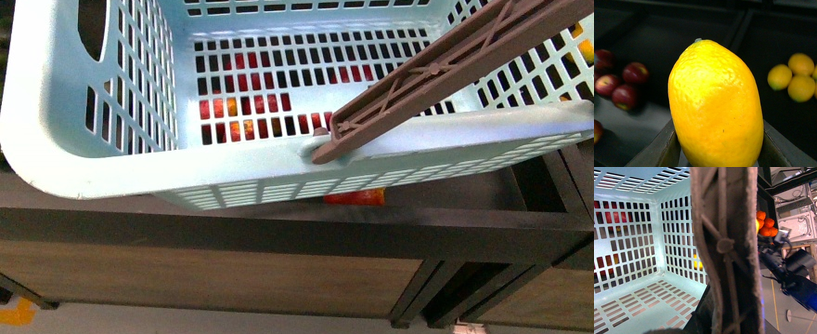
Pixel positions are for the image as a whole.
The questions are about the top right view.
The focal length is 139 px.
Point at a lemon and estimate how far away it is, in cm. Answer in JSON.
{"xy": [716, 104], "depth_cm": 6.4}
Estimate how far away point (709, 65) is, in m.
0.069
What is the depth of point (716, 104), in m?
0.064
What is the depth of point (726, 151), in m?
0.064
